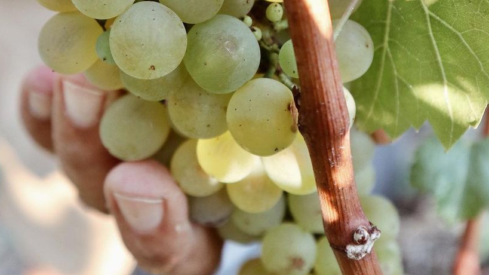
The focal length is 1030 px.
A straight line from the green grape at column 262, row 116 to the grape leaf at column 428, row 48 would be 1.6 inches long.
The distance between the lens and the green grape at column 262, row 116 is 8.3 inches.
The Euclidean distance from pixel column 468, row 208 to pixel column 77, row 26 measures 5.7 inches.
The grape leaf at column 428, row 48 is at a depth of 8.9 inches.
